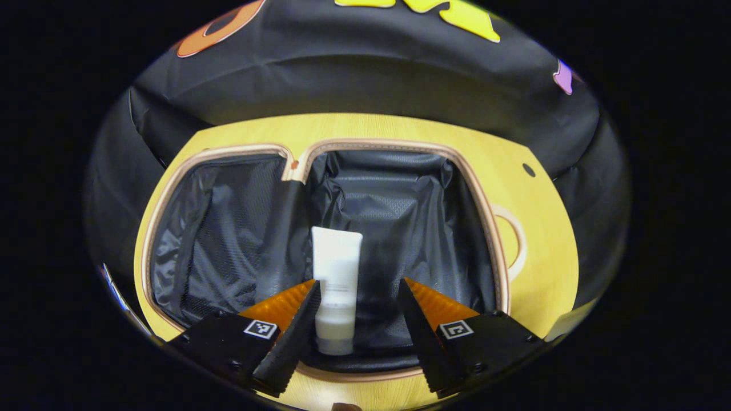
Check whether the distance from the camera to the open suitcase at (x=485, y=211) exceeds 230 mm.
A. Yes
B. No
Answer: B.
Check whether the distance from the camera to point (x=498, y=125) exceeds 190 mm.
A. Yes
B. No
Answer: A.
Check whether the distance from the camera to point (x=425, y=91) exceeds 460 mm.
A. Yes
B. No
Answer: B.
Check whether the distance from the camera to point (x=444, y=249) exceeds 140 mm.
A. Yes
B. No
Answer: A.
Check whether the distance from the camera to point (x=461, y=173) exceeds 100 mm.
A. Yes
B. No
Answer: A.
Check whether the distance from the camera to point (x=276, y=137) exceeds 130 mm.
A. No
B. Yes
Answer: B.
